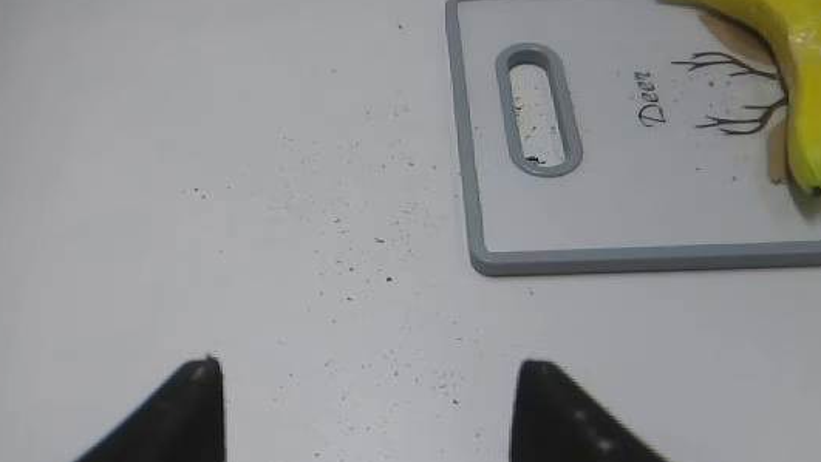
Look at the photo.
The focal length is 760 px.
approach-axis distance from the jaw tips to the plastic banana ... 0.336 metres
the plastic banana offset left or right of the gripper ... Right 0.244 metres
